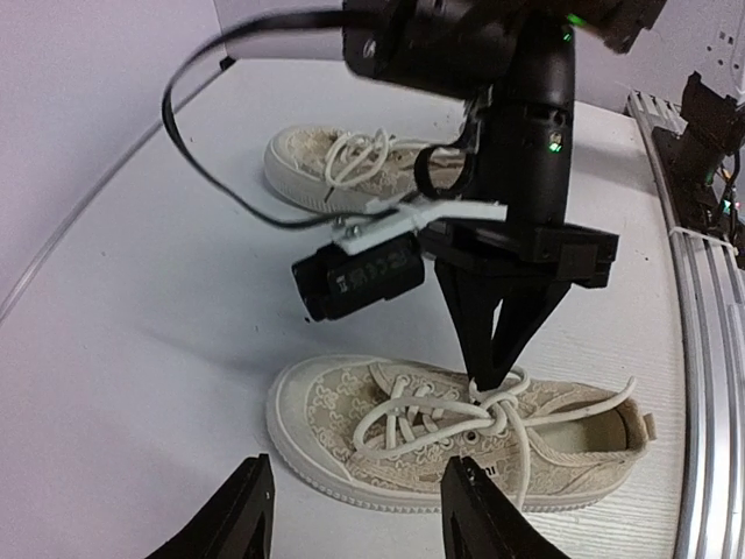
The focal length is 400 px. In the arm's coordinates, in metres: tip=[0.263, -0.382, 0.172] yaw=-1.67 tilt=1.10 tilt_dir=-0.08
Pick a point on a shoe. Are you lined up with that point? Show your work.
Shoe: pixel (368, 427)
Going straight down, the gripper lands at: (373, 509)
Gap right in the image ~ -0.003 m
Gap up in the image ~ 0.047 m
Image right, in the arm's axes = (cos(yaw), sin(yaw)) = (cos(-1.67), sin(-1.67)) = (-0.099, -0.995)
Image up, in the arm's axes = (-sin(yaw), cos(yaw)) = (0.995, -0.099)
Move = gap right * image right + gap up * image up = -0.003 * (-0.099, -0.995) + 0.047 * (0.995, -0.099) = (0.047, -0.002) m
New position = tip + move = (0.263, -0.382) + (0.047, -0.002) = (0.310, -0.384) m
Length of the move = sqrt(0.047**2 + (-0.002)**2) = 0.047 m
Lined up (within 0.02 m)? 0.047 >= 0.02, so no
